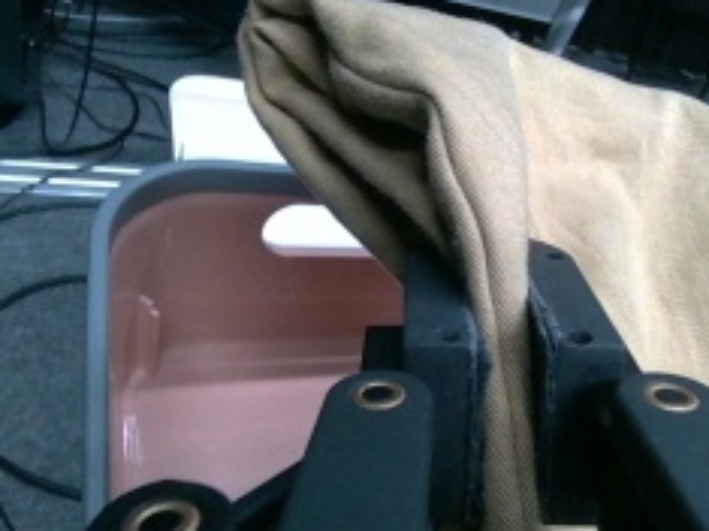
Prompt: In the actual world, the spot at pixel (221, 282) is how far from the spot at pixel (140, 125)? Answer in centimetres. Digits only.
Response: 125.8

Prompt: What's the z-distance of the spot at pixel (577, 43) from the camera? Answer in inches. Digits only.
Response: 91.7

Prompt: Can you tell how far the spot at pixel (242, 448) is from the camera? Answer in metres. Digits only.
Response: 0.252

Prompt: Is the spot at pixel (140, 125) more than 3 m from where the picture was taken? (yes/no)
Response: No

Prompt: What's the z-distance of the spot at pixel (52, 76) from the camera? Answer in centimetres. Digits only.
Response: 144.1

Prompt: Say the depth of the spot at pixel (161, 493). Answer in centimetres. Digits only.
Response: 6.3

